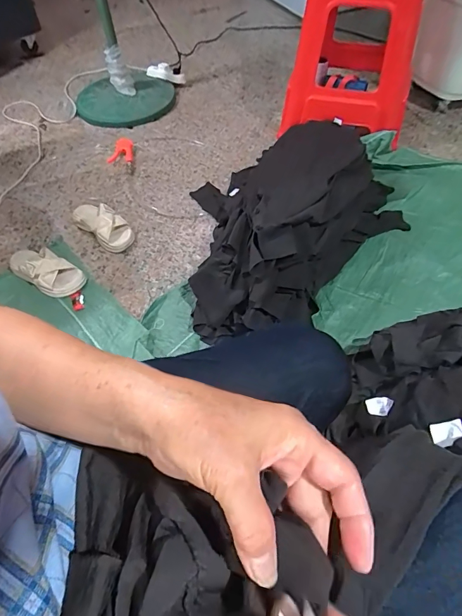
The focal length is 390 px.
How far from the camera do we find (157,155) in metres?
1.38

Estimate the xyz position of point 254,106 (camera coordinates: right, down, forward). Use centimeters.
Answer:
(9.5, -80.8, 155.2)

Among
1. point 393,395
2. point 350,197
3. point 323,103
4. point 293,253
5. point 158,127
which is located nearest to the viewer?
point 393,395

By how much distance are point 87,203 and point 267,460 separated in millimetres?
1216

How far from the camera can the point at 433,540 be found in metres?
0.26

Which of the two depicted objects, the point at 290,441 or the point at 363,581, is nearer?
the point at 290,441

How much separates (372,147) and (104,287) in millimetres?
1015

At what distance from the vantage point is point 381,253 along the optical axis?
1075 millimetres

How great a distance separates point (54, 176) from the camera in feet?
4.30

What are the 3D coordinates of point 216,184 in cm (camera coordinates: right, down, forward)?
(-4.9, -40.3, 126.9)

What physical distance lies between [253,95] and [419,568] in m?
1.67

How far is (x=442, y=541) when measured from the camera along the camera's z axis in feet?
0.85

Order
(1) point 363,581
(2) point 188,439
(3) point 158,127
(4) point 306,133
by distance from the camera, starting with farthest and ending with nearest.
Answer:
(3) point 158,127, (4) point 306,133, (1) point 363,581, (2) point 188,439

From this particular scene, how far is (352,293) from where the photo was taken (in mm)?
1015

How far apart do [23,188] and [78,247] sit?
356mm

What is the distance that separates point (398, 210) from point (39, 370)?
117.6 cm

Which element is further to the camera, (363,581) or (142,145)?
(142,145)

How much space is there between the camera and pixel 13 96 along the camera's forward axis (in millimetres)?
1669

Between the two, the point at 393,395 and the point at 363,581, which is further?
the point at 393,395

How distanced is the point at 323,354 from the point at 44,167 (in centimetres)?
128.3

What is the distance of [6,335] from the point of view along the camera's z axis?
0.30 meters

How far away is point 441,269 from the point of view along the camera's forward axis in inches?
41.10

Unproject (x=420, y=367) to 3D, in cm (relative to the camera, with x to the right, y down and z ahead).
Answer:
(36.2, 11.3, 74.0)
